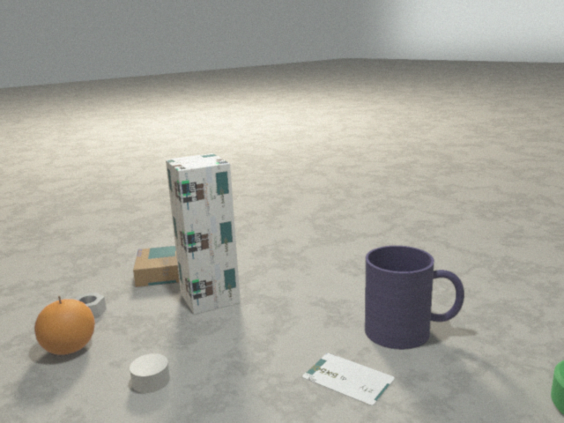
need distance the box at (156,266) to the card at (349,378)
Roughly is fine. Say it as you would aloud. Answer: thirty-six centimetres
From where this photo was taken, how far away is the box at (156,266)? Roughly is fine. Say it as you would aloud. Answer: eighty centimetres
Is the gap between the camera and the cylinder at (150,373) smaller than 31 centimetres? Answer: nope
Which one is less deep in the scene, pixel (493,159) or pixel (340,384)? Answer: pixel (340,384)
